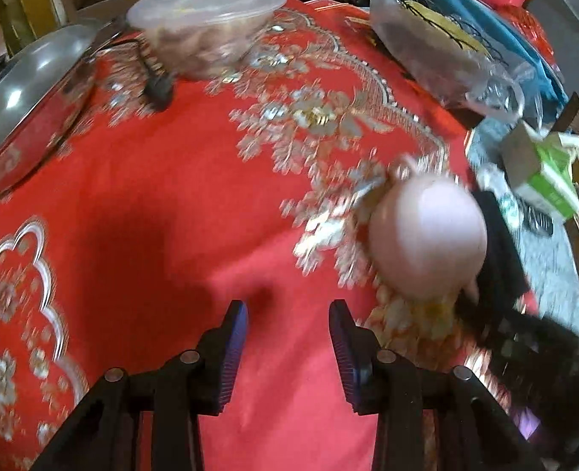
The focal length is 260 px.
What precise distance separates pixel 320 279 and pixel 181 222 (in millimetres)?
114

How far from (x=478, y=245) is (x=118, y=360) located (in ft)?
0.923

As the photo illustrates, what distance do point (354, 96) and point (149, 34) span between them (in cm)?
23.7

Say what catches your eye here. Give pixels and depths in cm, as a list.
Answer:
- red tablecloth (164,199): 19.3 cm

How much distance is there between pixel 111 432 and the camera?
4.0 cm

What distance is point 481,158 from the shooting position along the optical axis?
0.279 meters

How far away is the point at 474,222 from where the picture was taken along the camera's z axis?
0.541ft

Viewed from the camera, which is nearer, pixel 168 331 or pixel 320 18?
pixel 168 331

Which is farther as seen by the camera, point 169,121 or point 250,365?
point 169,121

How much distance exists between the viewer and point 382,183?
8.81 inches

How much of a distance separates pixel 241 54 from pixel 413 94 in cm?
22.4

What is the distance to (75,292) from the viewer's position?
15.6cm

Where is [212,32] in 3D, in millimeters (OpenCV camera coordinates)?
(-72, -191, 185)

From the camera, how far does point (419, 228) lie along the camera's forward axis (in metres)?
0.162

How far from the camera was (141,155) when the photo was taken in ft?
0.665

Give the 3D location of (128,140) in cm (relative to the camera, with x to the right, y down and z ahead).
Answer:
(-15.4, -9.1, 20.6)

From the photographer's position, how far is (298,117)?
238mm

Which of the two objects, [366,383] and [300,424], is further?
[300,424]
